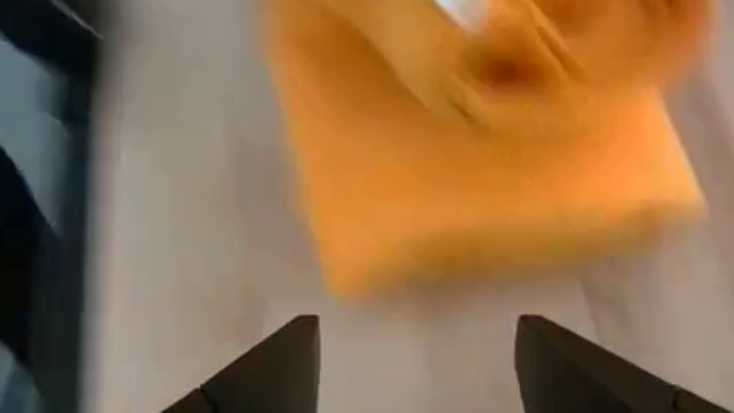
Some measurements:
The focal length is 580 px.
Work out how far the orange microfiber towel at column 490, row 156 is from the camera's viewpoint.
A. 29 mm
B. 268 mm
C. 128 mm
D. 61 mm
C
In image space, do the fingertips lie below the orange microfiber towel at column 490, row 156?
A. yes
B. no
A
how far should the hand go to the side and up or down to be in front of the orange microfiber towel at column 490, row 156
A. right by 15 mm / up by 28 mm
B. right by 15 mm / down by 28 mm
A
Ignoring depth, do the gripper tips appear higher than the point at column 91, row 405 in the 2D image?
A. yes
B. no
A
